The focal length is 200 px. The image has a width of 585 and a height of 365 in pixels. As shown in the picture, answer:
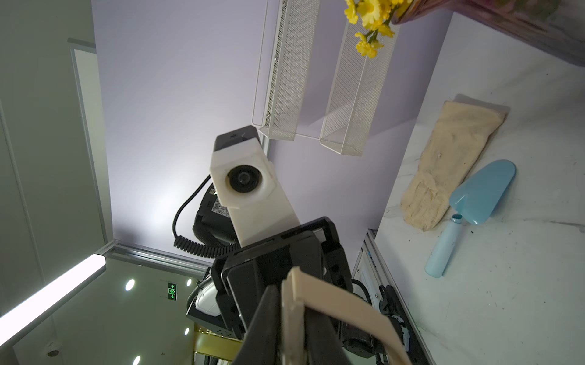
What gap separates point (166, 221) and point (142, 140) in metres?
0.282

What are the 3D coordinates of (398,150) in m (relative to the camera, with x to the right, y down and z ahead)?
(0.323, -0.075, 0.604)

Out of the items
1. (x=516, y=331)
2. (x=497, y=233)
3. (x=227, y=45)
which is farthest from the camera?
(x=227, y=45)

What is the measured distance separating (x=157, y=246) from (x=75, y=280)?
0.231 meters

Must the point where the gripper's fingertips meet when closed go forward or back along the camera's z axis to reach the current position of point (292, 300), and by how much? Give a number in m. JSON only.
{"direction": "back", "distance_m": 0.022}

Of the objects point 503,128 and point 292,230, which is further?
point 503,128

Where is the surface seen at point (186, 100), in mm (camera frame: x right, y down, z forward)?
(-309, -218, 621)

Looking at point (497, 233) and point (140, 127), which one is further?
point (140, 127)

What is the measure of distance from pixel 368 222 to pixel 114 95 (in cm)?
90.1

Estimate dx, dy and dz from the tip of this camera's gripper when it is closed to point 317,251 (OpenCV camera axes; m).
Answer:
(0.019, -0.004, 0.044)

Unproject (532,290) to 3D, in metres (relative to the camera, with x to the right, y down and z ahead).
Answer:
(0.267, 0.115, 0.224)

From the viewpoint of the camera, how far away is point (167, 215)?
758 millimetres

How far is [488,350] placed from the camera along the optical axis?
0.836 ft

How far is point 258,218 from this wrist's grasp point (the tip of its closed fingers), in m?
0.065

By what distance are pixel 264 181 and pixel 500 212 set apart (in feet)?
1.103

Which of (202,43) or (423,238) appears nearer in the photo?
(423,238)

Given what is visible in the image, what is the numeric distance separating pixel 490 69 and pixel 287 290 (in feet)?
1.533

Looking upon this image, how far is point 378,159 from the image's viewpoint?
619 millimetres

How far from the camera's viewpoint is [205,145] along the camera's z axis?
65.6 centimetres

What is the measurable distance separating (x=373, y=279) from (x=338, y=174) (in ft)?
0.989

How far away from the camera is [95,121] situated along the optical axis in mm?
848

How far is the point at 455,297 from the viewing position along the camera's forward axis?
315mm

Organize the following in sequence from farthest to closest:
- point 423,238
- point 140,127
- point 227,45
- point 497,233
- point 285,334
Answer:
point 140,127
point 227,45
point 423,238
point 497,233
point 285,334

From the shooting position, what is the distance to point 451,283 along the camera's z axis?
329mm

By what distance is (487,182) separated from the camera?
0.940 ft

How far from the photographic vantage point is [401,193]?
53.5 cm

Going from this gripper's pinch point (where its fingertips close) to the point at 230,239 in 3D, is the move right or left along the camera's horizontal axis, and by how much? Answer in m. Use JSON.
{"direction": "left", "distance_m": 0.064}
